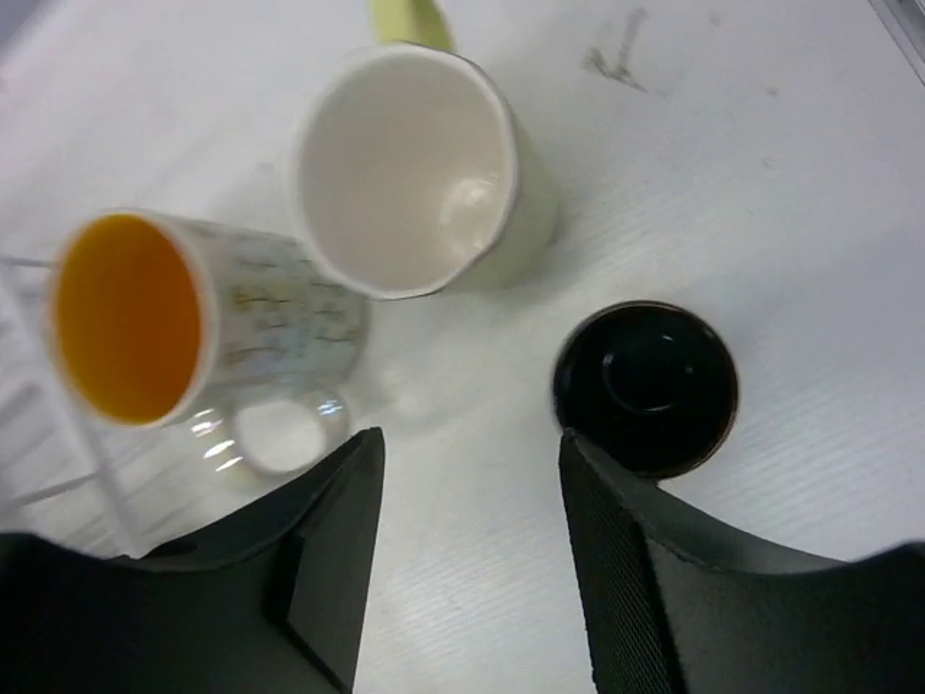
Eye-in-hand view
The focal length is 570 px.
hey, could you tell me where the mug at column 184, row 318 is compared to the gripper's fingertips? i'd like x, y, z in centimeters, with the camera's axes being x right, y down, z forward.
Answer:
[-13.8, -3.6, 12.3]
